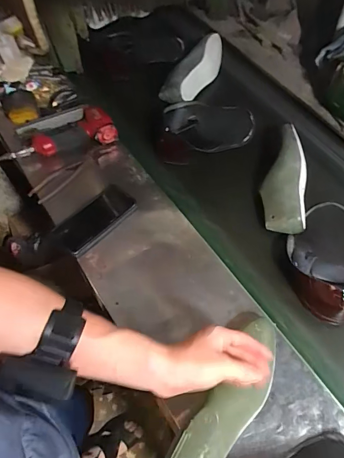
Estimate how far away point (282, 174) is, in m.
0.776
